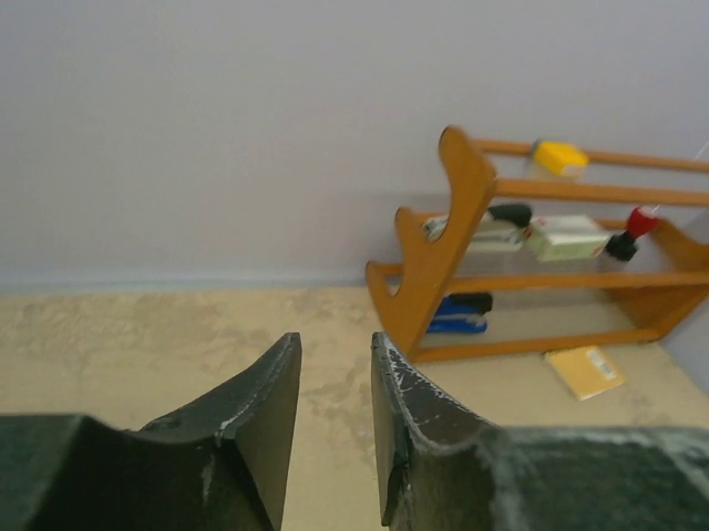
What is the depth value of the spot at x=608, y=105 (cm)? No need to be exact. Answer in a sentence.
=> The estimated depth of the spot at x=608, y=105 from the camera is 61 cm.
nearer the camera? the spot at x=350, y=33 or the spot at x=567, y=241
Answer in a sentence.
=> Depth-wise, of the spot at x=350, y=33 and the spot at x=567, y=241, the nearer is the spot at x=350, y=33.
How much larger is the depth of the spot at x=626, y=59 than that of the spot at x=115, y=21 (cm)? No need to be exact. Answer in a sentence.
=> Compared with the spot at x=115, y=21, the spot at x=626, y=59 is farther from the lens by 16 cm.
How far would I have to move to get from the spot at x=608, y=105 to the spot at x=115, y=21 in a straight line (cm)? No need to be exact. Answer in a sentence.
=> The spot at x=608, y=105 and the spot at x=115, y=21 sit about 63 cm from each other.
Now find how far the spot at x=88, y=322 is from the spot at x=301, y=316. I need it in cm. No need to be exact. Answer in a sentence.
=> A string stretched from the spot at x=301, y=316 to the spot at x=88, y=322 would measure 27 cm.
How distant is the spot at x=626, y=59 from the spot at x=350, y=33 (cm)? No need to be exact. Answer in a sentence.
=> The Euclidean distance from the spot at x=350, y=33 to the spot at x=626, y=59 measures 38 cm.
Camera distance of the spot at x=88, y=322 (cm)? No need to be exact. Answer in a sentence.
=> The spot at x=88, y=322 is at a depth of 54 cm.
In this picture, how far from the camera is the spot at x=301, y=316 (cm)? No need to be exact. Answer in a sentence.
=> From the lens, the spot at x=301, y=316 is about 62 cm away.
